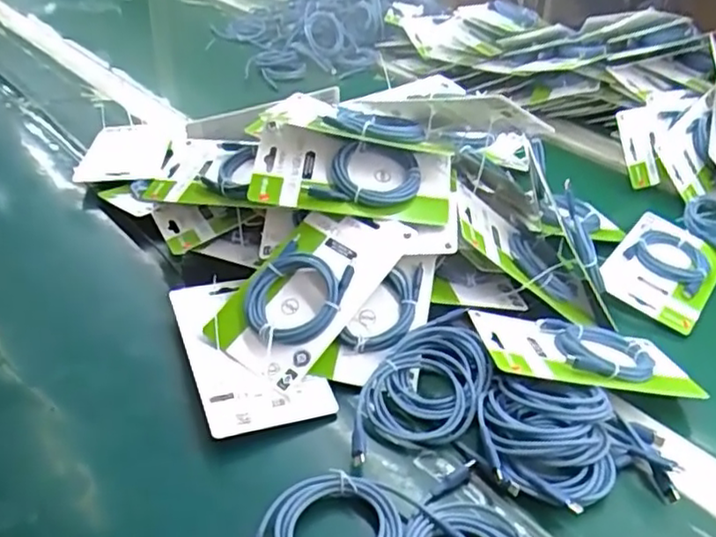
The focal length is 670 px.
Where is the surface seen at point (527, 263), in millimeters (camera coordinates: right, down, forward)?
(154, -4, 608)

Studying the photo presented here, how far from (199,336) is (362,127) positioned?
238 millimetres

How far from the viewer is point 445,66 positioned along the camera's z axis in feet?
3.805

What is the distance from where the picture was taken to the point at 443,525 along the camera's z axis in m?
0.440

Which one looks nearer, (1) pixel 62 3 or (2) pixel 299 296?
(2) pixel 299 296

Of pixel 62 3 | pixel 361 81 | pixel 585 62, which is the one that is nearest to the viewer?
pixel 585 62

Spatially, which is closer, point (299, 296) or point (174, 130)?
point (299, 296)

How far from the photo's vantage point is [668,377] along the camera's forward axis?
0.554 m

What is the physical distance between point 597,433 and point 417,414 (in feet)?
0.437

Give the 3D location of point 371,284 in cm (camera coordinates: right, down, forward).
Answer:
(1.1, 1.4, 56.3)

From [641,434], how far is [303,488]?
0.863 feet

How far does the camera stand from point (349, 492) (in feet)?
1.510

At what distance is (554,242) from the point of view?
2.439 ft

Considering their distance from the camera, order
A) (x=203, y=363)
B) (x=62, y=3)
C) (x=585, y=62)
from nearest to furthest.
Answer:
(x=203, y=363), (x=585, y=62), (x=62, y=3)

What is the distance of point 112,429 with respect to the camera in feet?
1.729

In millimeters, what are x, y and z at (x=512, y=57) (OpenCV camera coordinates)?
(243, -333, 1058)

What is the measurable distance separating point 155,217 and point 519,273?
37.6cm

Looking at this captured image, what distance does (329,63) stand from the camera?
1.245m

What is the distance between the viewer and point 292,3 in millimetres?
1579

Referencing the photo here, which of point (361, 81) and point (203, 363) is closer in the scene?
point (203, 363)

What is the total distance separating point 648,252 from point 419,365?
328 mm

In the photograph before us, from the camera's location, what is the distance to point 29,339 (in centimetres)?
65.7

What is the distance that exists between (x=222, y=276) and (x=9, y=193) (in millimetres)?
374
